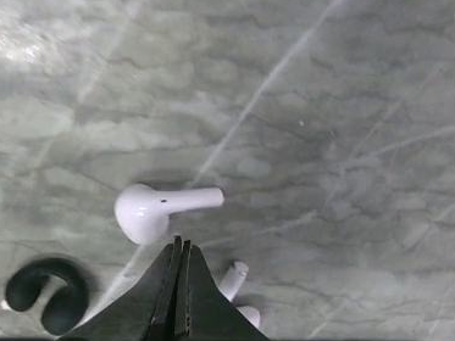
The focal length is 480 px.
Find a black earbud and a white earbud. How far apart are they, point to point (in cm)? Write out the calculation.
Black earbud: at (64, 312), depth ≈ 15.6 cm
White earbud: at (143, 208), depth ≈ 14.4 cm
Difference in the image plane ≈ 4.4 cm
Depth difference = 15.6 - 14.4 = 1.2 cm
Straight-line distance = √(difference in the image plane² + depth difference²) = √(4.4² + 1.2²) = 4.6 cm
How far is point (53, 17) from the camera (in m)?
0.119
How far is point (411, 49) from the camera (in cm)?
12.6
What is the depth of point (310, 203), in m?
0.151
